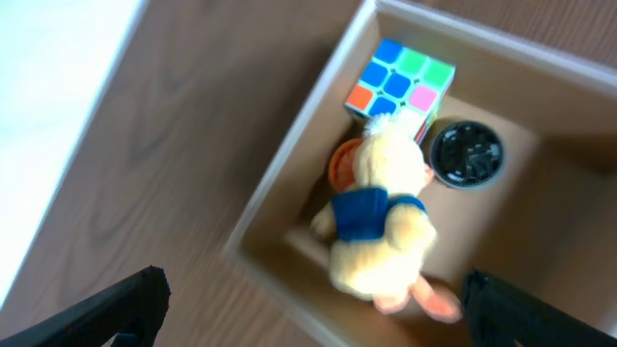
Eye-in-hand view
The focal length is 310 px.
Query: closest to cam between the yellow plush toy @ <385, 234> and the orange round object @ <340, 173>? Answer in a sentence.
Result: From the camera's viewpoint, the closer of the yellow plush toy @ <385, 234> and the orange round object @ <340, 173> is the yellow plush toy.
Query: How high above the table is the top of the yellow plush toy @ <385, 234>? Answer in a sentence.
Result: Measured up from the table, the highest point of the yellow plush toy @ <385, 234> is at 8.4cm.
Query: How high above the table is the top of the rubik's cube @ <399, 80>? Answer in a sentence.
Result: The top of the rubik's cube @ <399, 80> is 7.0cm above the table.
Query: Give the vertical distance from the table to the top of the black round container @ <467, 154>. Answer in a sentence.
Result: Measured up from the table, the highest point of the black round container @ <467, 154> is at 3.4cm.
